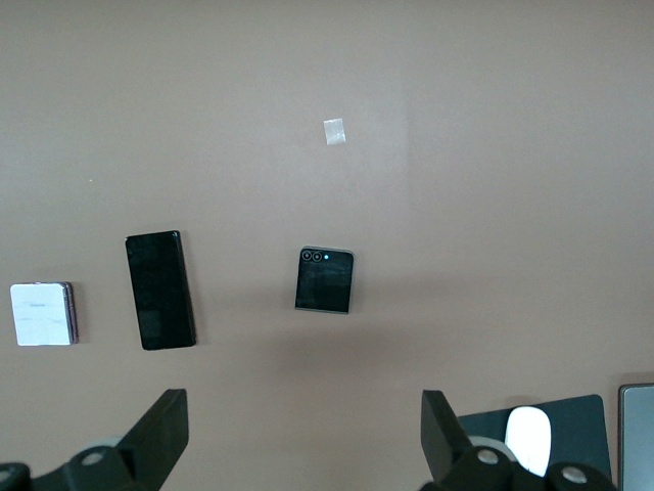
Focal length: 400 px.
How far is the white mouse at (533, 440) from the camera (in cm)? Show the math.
Physical span: about 5.9 cm
Opposite edges: (506, 437), (550, 443)
Span in the image = sqrt((550 - 506)^2 + (443 - 437)^2) = 44 px
Distance from the camera = focal length * physical span / span in the image = 400 * 5.9 / 44 = 53.6 cm
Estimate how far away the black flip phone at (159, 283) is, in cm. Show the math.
Physical span: about 15.8 cm
Opposite edges: (151, 233), (170, 347)
Span in the image = sqrt((170 - 151)^2 + (347 - 233)^2) = 116 px
Distance from the camera = focal length * physical span / span in the image = 400 * 15.8 / 116 = 54.5 cm
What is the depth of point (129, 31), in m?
0.495
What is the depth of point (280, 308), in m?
0.535
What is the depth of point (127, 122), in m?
0.509
